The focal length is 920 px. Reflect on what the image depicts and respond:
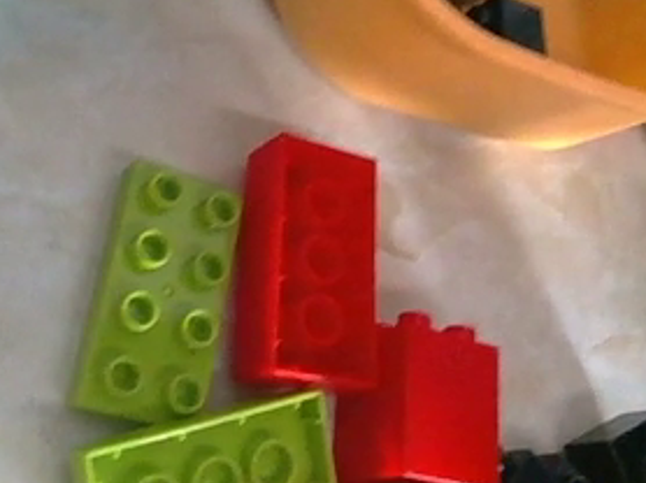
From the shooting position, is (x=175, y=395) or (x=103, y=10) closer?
(x=175, y=395)

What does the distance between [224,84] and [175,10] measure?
2.6 cm

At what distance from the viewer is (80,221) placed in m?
0.228

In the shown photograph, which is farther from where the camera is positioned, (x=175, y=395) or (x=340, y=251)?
(x=340, y=251)

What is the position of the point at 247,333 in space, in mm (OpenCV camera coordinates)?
(-19, 23, 232)

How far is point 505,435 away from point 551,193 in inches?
3.61

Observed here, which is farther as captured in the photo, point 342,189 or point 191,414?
point 342,189

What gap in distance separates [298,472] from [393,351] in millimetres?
39

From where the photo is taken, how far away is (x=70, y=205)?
0.228m

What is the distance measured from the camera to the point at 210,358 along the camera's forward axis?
0.227m

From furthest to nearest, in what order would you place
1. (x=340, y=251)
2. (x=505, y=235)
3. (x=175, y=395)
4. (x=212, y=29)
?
(x=505, y=235)
(x=212, y=29)
(x=340, y=251)
(x=175, y=395)

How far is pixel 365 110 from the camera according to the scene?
0.292 metres

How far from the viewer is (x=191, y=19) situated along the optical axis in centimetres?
26.3

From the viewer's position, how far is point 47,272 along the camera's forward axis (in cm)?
22.1

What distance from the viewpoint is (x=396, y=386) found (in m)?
0.237

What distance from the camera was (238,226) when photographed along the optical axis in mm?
242

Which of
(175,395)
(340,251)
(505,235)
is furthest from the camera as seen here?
(505,235)

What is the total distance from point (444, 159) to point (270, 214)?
0.299 ft

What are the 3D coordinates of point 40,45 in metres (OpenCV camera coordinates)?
(-0.074, -0.051, 0.234)

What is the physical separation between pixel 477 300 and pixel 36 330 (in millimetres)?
143

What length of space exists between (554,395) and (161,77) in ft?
0.535

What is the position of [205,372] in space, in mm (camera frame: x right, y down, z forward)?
(-29, 32, 225)

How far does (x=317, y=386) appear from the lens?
0.765 ft
